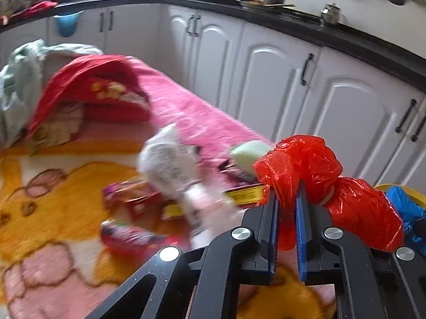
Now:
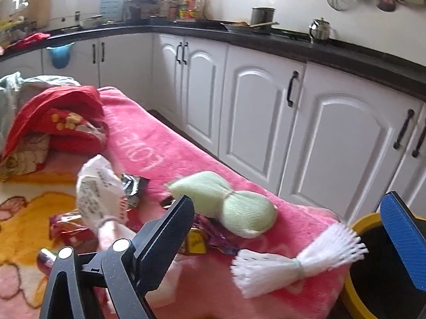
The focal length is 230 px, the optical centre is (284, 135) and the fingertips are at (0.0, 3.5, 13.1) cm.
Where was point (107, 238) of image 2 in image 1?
[201, 201]
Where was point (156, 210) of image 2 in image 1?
[214, 175]
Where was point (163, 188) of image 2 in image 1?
[213, 154]
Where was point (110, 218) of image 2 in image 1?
[196, 181]
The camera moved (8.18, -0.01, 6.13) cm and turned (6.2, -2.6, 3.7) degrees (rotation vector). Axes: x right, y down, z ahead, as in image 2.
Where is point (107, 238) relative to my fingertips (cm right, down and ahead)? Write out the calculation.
In image 1: (201, 201)
Lens distortion: too large to triangulate
Depth ≈ 13.1 cm
Right of the camera ≈ -14.4 cm
Down from the camera ≈ 8.4 cm
From the fingertips = (right, down, depth) − fingertips = (-14.4, 8.4, 13.1) − (0.0, 3.5, 13.1) = (-14.4, 4.9, 0.0) cm
Would closing now pinch that exact spot? no
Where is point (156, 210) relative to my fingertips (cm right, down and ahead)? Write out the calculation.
In image 1: (214, 175)
Lens distortion: too large to triangulate
Depth ≈ 25.5 cm
Right of the camera ≈ -16.8 cm
Down from the camera ≈ 9.8 cm
From the fingertips = (right, down, depth) − fingertips = (-16.8, 9.8, 25.5) − (0.0, 3.5, 13.1) = (-16.8, 6.3, 12.4) cm
Would closing now pinch that exact spot? no
